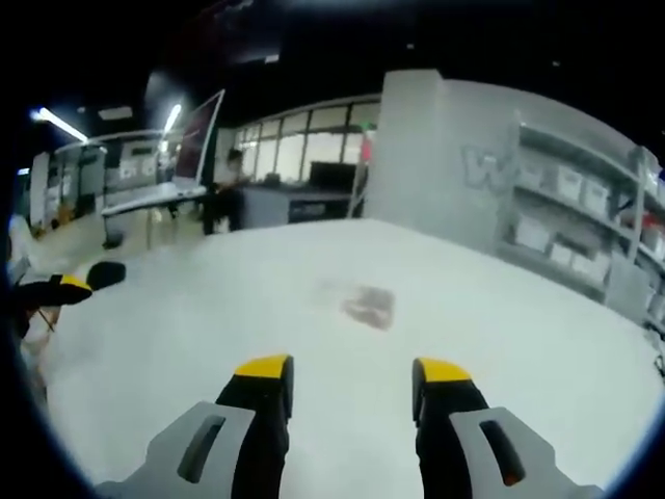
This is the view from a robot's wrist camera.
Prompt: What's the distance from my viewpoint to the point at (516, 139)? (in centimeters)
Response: Around 125.4 centimetres.

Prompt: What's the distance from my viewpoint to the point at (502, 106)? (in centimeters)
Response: Around 163.2 centimetres.

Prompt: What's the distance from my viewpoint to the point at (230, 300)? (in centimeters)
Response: Around 28.0 centimetres.

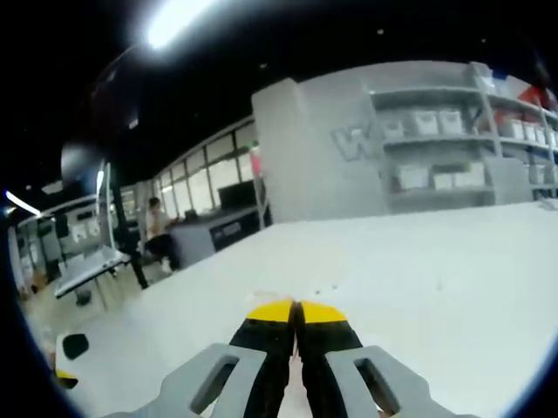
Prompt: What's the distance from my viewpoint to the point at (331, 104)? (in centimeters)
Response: Around 223.0 centimetres.

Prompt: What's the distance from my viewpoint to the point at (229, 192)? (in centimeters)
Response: Around 294.3 centimetres.

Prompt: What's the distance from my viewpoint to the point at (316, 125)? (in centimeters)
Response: Around 239.3 centimetres.

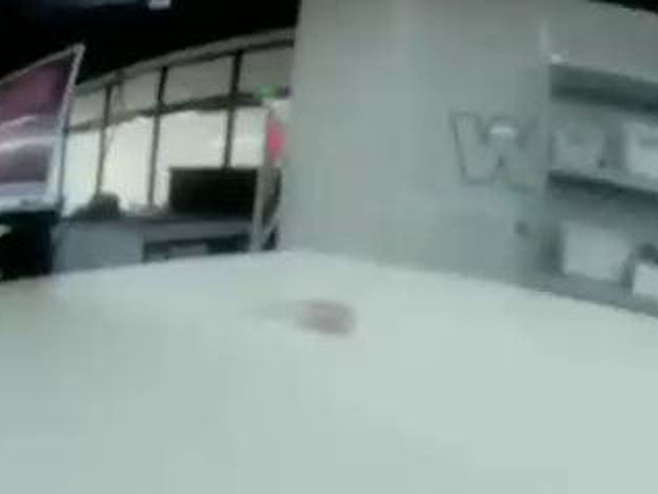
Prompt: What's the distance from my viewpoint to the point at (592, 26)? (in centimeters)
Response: Around 231.7 centimetres.

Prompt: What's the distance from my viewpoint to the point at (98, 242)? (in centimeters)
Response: Around 223.7 centimetres.

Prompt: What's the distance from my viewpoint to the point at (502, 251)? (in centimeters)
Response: Around 259.1 centimetres.

